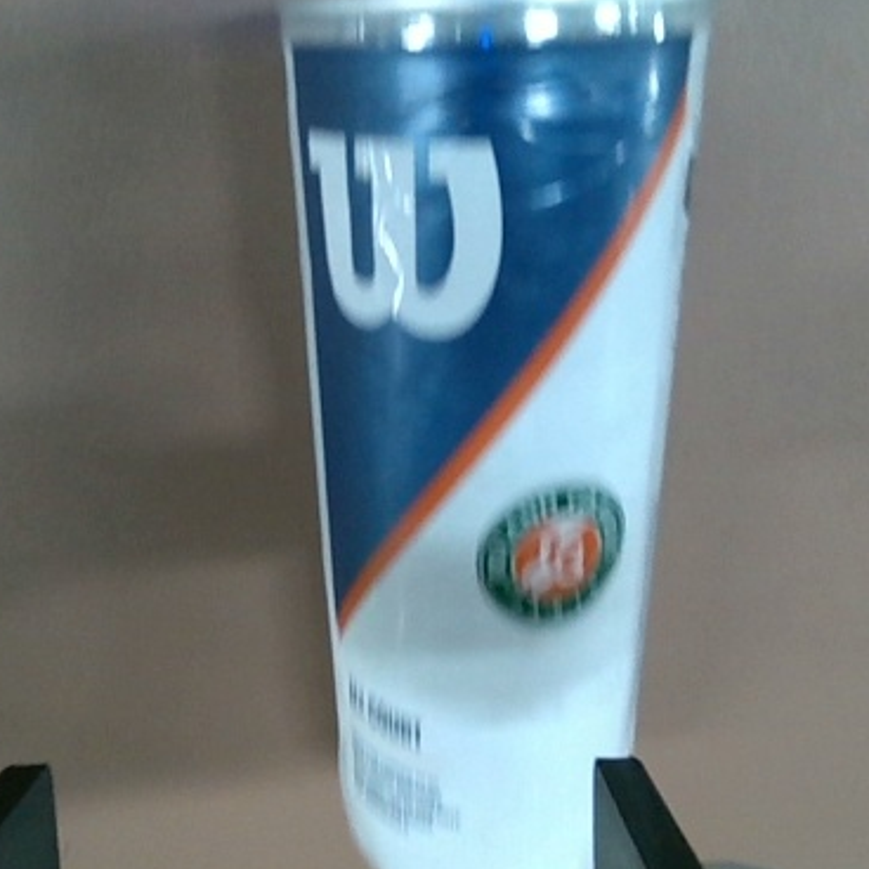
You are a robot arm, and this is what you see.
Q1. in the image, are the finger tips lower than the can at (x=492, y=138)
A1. Yes.

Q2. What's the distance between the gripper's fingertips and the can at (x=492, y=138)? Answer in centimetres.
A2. About 11.2 centimetres.

